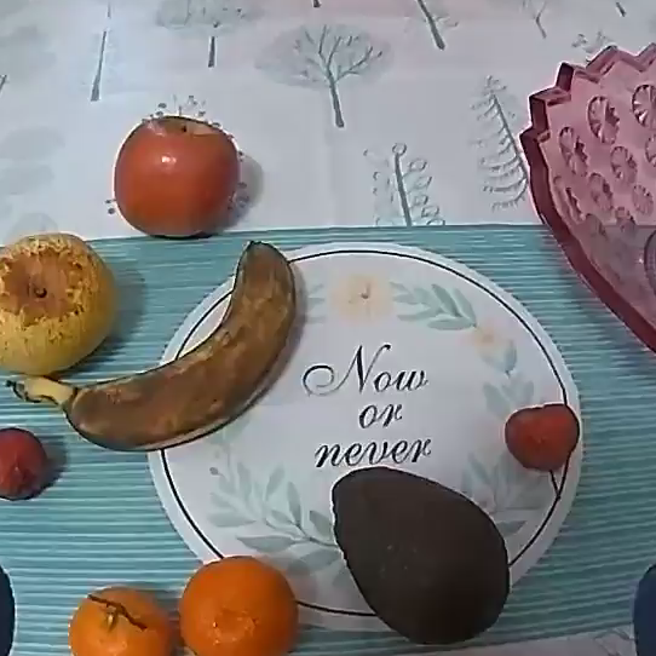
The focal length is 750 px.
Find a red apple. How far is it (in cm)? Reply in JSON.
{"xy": [178, 176], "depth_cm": 36.6}
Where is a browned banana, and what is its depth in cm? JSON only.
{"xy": [200, 357], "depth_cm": 32.2}
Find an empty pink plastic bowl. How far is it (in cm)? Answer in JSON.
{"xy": [611, 139], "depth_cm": 40.6}
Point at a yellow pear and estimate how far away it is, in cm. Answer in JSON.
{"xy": [42, 305], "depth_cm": 31.5}
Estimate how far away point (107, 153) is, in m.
0.44
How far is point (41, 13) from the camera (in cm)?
54.4
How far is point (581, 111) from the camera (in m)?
0.39
